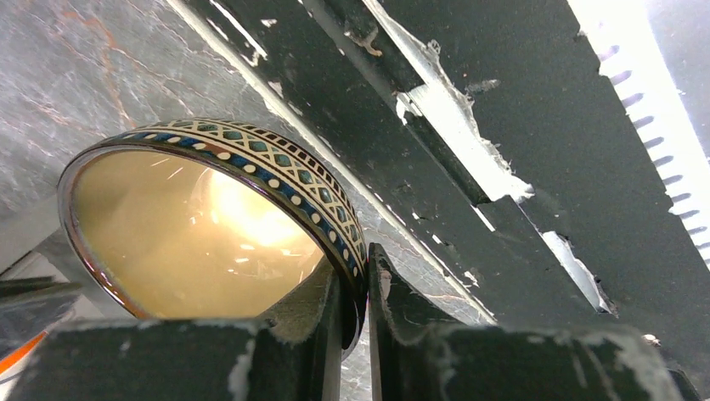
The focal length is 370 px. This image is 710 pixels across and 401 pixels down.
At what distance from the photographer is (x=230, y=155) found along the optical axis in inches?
4.14

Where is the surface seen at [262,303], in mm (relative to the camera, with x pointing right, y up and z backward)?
(-43, -49, -172)

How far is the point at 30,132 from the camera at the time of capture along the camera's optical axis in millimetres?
234

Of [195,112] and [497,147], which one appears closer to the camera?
[497,147]

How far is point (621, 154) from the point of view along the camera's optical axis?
0.14 meters

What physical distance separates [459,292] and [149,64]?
21.8 centimetres

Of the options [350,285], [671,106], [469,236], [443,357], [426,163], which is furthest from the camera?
[469,236]

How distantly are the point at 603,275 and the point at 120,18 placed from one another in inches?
10.47

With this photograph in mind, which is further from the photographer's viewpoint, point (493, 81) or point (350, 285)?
point (493, 81)

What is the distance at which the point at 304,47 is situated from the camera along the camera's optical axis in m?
0.15

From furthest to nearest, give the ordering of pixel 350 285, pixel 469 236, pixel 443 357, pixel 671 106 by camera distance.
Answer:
pixel 469 236 > pixel 671 106 > pixel 350 285 > pixel 443 357

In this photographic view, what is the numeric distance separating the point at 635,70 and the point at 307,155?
0.389ft

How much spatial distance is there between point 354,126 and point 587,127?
0.10 metres

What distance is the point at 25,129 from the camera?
233 mm

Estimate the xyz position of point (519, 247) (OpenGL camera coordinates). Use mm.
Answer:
(88, -25, -193)

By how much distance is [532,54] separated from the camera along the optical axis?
0.13 meters

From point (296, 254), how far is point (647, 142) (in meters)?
0.15

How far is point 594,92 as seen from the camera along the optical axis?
13.3cm

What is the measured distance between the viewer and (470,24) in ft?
0.42

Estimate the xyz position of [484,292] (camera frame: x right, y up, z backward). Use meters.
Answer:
(0.080, -0.057, -0.224)

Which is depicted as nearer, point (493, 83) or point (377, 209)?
point (493, 83)

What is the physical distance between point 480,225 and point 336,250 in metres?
0.11

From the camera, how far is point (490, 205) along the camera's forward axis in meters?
0.18
